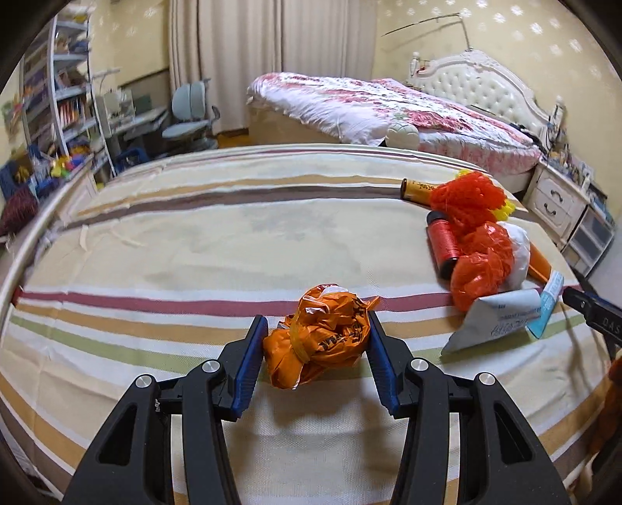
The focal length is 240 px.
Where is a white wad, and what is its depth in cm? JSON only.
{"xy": [519, 251], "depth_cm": 14.0}
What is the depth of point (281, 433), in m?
0.094
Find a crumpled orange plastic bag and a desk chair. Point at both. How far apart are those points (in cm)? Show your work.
Crumpled orange plastic bag: pixel (320, 341), depth ≈ 9.5 cm
Desk chair: pixel (190, 115), depth ≈ 176.1 cm
Gap across the image ≈ 186.9 cm
Depth gap = 176.1 - 9.5 = 166.6 cm
Total distance = √(gap across the image² + depth gap²) = √(186.9² + 166.6²) = 250.4 cm
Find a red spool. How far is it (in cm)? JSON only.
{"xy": [442, 245], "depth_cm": 16.7}
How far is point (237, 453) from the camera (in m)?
0.084
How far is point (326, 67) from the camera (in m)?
2.171
